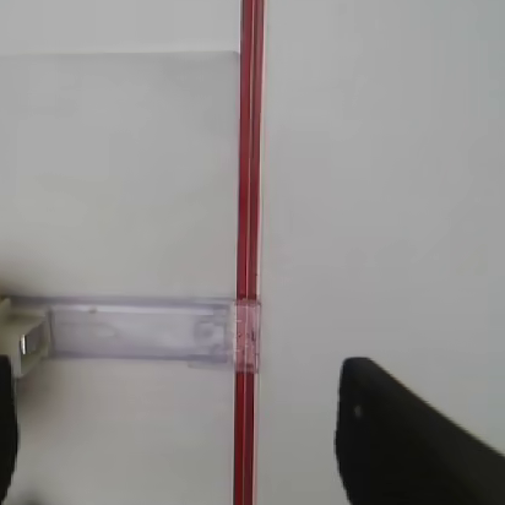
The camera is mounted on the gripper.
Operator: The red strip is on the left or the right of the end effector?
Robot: right
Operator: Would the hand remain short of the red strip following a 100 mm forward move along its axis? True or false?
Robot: true
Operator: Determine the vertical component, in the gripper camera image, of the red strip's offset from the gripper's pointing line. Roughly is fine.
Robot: up 53 mm
